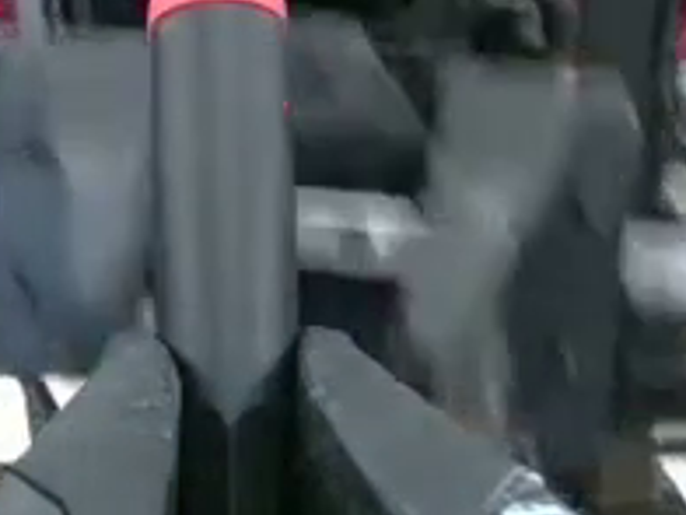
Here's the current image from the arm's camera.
Estimate, in the real 3D scene, the distance from the surface at (470, 169) to the surface at (274, 155).
A: 3.7 cm B: 8.2 cm
B

From the camera, how far is the surface at (439, 495)?
A: 2.4 cm B: 4.2 cm C: 7.5 cm
C

Which is farther out, the surface at (428, 96) or the surface at (113, 15)?
A: the surface at (428, 96) B: the surface at (113, 15)
B

Camera distance of the surface at (470, 169)?
A: 18.5 cm B: 27.5 cm
A

Which is nearer to us in this shot, the surface at (614, 397) or the surface at (162, 355)?
A: the surface at (162, 355) B: the surface at (614, 397)
A

Estimate the true distance between the surface at (113, 15) and the surface at (614, 397).
A: 1007.2 cm B: 628.2 cm C: 391.8 cm D: 244.4 cm
D

